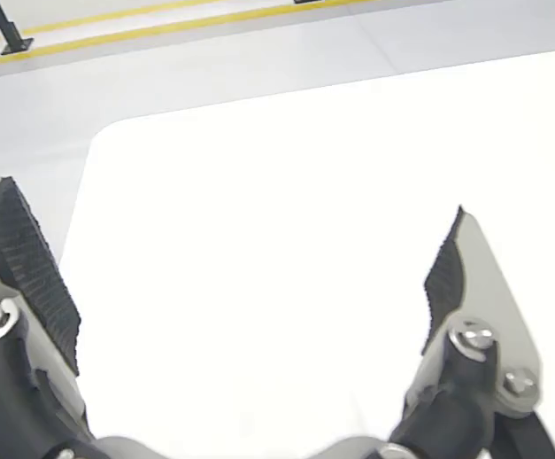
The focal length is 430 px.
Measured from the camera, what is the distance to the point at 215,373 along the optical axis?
22.3 centimetres

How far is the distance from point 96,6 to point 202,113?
1969 mm

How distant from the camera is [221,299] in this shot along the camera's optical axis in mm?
251

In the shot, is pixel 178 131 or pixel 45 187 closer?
pixel 178 131

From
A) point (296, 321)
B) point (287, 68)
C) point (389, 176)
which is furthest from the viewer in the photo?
point (287, 68)

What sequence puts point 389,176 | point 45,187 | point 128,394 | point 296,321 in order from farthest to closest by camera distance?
point 45,187, point 389,176, point 296,321, point 128,394

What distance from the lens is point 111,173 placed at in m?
0.330

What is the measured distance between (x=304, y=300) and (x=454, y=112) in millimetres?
229

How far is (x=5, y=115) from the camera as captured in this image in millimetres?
1573

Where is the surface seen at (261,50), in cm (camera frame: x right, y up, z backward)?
(-6.5, 74.5, -171.7)

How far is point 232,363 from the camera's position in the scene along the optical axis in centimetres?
22.6

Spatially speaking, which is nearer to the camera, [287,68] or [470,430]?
[470,430]

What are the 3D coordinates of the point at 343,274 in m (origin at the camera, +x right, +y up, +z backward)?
(0.039, -0.027, -0.260)

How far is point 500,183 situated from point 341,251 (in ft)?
0.438

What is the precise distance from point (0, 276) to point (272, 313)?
0.171 metres

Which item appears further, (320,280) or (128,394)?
(320,280)

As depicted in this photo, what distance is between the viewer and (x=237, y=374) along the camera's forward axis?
22.3 cm

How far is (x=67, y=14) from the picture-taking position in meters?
1.899

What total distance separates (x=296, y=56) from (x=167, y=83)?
529mm

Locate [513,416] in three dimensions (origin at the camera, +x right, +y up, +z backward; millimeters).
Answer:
(47, -38, -88)

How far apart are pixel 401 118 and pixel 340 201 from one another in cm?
11.9

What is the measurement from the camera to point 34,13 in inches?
73.50

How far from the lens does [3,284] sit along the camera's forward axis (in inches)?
3.43
